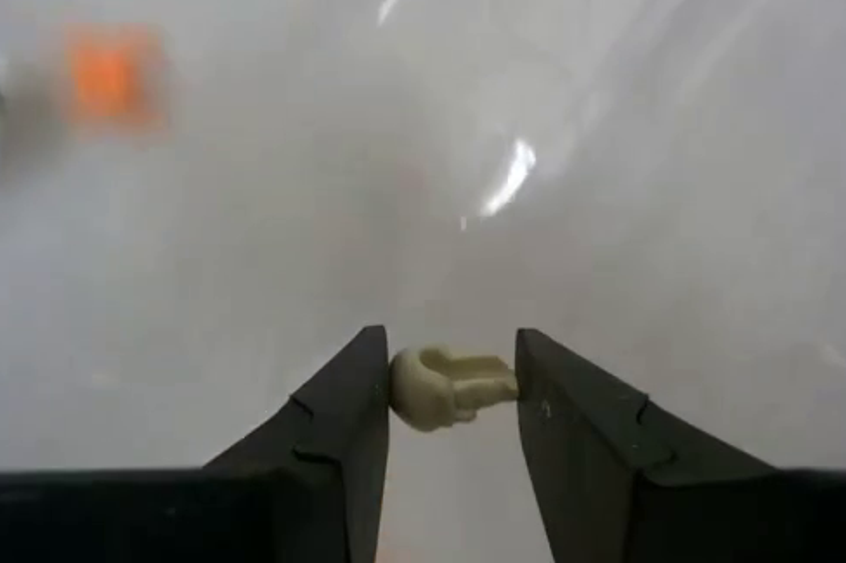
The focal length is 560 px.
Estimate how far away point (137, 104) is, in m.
0.150
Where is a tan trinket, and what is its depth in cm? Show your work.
Position in the image: (448, 385)
Opposite edges: (455, 354), (455, 423)
Size in pixels = 423 - 354 = 69 px
Real size: about 1.2 cm
Distance = focal length * real size / size in pixels = 560 * 1.2 / 69 = 9.7 cm
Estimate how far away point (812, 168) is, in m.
0.153
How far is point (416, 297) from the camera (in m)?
0.156
